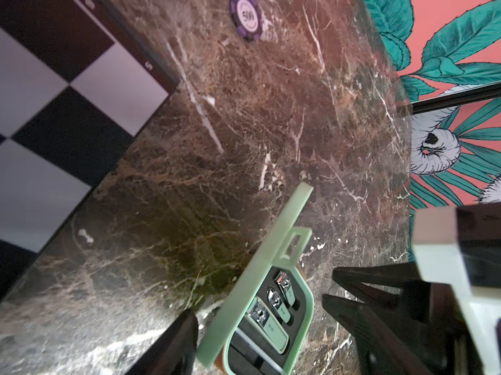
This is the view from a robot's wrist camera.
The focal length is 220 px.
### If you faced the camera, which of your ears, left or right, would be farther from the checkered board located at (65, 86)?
left

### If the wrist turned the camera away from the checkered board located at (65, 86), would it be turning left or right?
right

